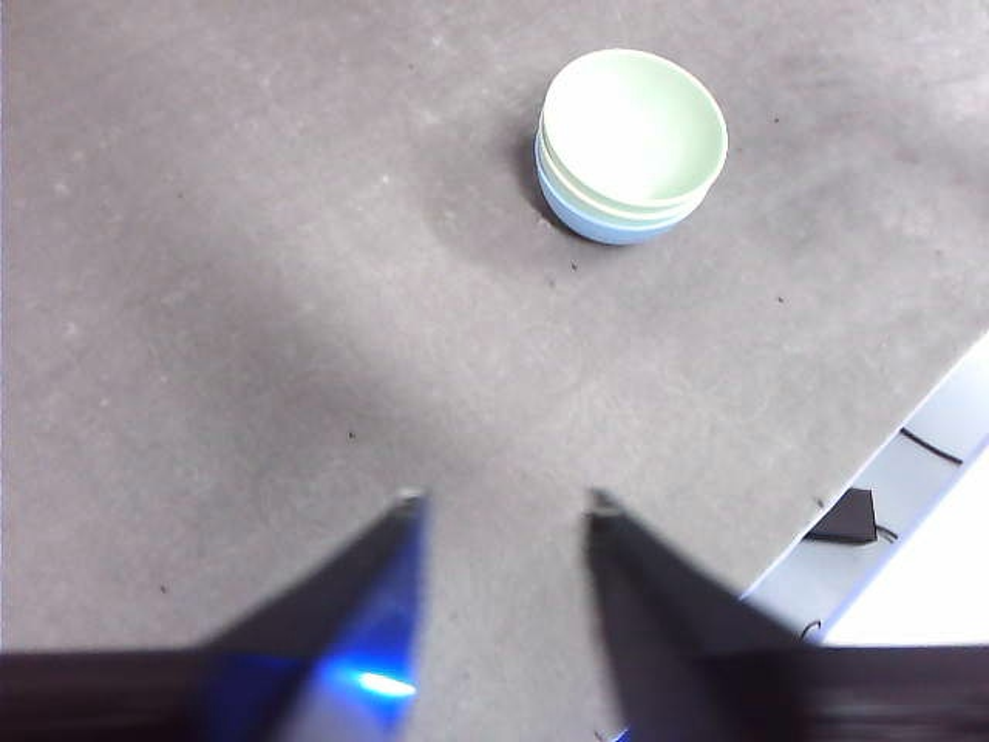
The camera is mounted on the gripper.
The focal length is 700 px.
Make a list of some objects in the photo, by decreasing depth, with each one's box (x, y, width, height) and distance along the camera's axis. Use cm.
1. light green bowl: [542, 49, 186, 161]; 59.3 cm
2. blue bowl: [535, 141, 148, 105]; 54.5 cm
3. light green bowl: [536, 127, 170, 97]; 53.1 cm

